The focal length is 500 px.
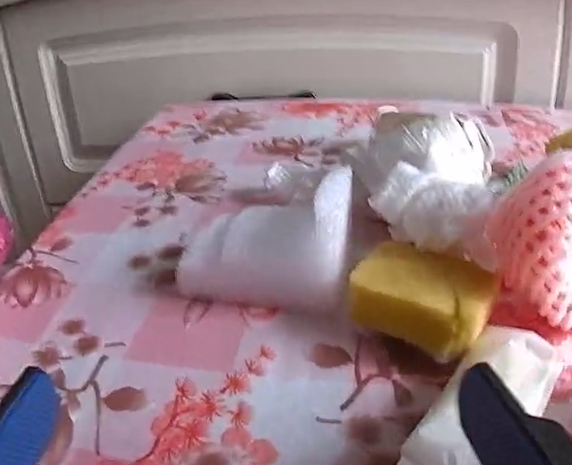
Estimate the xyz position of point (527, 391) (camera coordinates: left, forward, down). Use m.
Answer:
(-0.098, 0.177, 0.063)

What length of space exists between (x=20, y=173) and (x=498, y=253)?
728mm

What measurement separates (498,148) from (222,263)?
29.5 cm

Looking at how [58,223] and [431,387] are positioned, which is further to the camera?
[58,223]

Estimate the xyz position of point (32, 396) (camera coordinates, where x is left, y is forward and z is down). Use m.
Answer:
(0.055, 0.095, 0.036)

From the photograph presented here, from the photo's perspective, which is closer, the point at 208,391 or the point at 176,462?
the point at 176,462

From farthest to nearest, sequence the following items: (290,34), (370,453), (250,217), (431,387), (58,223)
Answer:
(290,34)
(58,223)
(250,217)
(431,387)
(370,453)

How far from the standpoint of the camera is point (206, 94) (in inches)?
23.79

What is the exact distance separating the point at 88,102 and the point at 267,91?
251mm

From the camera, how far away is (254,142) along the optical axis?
459mm

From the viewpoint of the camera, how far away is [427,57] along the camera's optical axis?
537mm

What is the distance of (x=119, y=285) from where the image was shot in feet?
0.94

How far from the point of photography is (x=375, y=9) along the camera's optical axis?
0.51 metres

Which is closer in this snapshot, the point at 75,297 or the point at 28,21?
the point at 75,297

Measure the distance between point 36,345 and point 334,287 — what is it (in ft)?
0.54

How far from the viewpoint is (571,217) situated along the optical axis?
0.648 feet

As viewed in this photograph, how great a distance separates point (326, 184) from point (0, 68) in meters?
0.61

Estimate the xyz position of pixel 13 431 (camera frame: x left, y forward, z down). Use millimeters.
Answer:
(55, 85, 41)

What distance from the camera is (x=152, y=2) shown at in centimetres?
54.1

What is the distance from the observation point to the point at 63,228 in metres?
0.35

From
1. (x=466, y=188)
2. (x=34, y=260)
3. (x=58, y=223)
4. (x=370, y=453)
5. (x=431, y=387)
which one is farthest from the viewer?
(x=58, y=223)

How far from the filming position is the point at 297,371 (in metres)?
0.23

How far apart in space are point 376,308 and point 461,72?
0.42m
